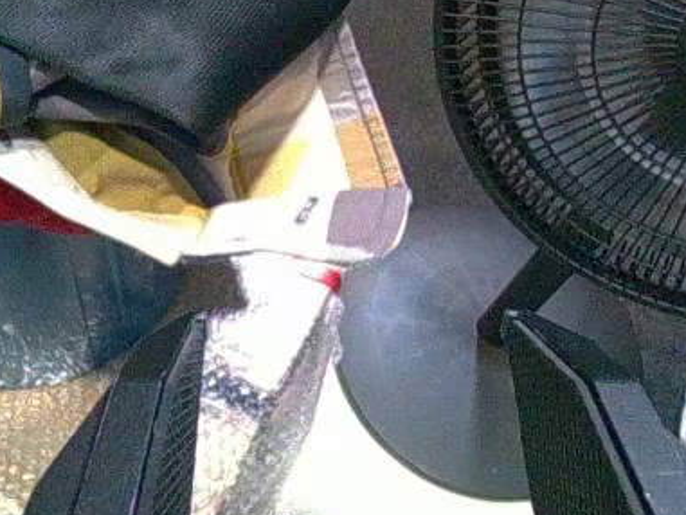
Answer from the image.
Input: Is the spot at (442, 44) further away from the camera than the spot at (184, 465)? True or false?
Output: true
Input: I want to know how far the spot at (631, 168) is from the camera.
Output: 419 millimeters
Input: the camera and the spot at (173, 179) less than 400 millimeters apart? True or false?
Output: true
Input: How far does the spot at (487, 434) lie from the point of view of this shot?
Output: 704 millimeters
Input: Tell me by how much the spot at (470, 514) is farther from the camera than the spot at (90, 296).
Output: 284 millimeters
